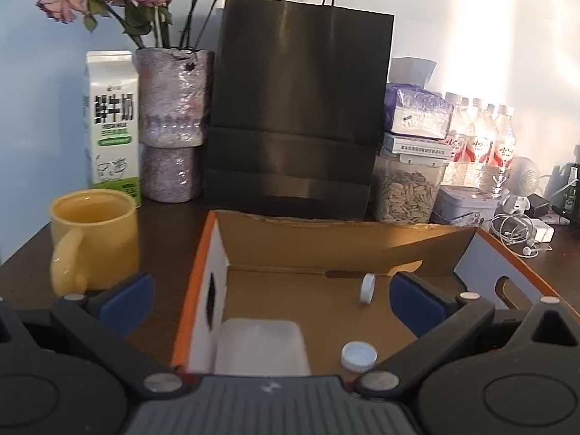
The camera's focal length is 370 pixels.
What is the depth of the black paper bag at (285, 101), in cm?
54.8
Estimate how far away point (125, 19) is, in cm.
47.6
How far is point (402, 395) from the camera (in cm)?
5.6
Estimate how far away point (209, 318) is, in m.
0.269
